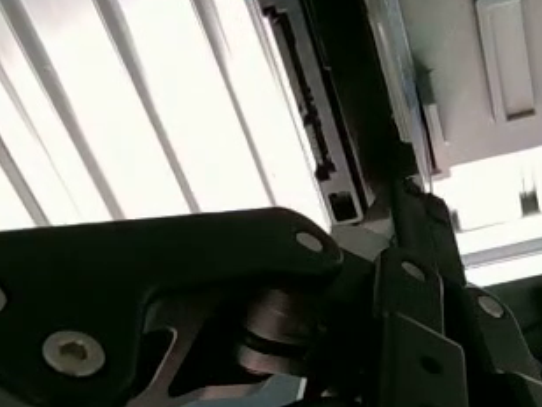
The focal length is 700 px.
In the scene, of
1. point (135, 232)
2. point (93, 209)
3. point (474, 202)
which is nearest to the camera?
point (135, 232)

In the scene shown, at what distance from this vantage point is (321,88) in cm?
15.6

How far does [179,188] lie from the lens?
350 millimetres

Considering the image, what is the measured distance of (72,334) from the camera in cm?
7.9

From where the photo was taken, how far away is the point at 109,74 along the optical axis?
0.326 meters

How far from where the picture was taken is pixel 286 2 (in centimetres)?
14.9

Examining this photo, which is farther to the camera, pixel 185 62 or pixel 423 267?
pixel 185 62

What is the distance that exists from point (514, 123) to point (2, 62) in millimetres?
227

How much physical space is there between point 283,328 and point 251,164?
234 millimetres

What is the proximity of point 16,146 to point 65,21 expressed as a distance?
0.068 metres

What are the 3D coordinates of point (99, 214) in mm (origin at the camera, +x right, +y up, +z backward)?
(-85, -6, -362)

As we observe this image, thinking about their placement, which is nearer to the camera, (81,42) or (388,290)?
(388,290)

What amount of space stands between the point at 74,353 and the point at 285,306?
0.038 m

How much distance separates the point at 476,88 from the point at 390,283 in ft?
0.701

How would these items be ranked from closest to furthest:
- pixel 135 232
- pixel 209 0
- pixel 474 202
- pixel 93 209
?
pixel 135 232, pixel 209 0, pixel 474 202, pixel 93 209

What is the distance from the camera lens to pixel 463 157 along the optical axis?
31.7 centimetres

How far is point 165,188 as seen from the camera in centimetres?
35.1

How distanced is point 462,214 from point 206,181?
127 mm

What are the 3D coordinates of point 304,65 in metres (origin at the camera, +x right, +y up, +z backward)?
(0.008, 0.030, -0.154)

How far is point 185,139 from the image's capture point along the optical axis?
1.105 feet

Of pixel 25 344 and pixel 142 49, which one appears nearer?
pixel 25 344

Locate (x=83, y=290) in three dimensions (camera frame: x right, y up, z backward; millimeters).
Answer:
(-22, -11, -86)

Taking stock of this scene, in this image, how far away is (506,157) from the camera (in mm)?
320
